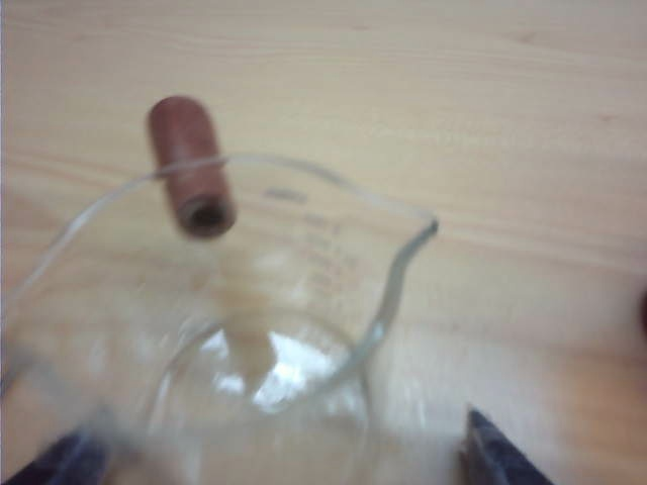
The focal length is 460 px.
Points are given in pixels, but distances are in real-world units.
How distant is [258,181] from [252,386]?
0.083 m

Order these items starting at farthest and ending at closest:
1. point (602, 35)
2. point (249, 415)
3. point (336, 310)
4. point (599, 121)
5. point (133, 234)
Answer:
point (602, 35) > point (599, 121) > point (133, 234) > point (336, 310) > point (249, 415)

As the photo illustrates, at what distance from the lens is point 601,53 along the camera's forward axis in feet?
0.785

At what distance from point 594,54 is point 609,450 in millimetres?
211

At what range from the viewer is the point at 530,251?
0.146 meters

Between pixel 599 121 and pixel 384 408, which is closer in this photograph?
pixel 384 408

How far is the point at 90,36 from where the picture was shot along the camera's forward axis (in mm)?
274

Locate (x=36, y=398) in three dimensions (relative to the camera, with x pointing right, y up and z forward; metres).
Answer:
(-0.074, -0.040, 0.117)

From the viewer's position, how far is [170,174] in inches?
4.19

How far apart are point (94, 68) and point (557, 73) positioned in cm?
23.7

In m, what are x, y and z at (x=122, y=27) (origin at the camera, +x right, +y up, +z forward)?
(-0.126, 0.131, 0.283)

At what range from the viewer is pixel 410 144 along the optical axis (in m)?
0.188

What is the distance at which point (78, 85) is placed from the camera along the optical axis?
0.763ft

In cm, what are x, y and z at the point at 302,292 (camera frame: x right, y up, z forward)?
(-0.8, -1.5, 13.7)

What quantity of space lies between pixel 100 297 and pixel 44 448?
4.4 cm

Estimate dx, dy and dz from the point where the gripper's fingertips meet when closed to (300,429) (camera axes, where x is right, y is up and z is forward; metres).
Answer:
(0.002, -0.008, 0.013)

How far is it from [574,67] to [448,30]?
0.073m

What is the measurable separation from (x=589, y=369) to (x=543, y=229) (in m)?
0.050

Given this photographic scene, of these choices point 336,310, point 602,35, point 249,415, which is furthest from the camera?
point 602,35

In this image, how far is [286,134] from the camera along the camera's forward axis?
0.196 metres

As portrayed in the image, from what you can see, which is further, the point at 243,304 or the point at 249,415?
the point at 243,304

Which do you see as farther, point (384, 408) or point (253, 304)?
point (253, 304)

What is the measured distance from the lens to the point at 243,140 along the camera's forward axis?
194mm

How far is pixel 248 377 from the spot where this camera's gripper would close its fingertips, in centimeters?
2.6

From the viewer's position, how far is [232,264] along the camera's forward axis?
0.478 ft

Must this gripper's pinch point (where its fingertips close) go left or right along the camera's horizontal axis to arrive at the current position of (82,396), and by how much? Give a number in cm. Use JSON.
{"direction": "left", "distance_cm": 5.3}
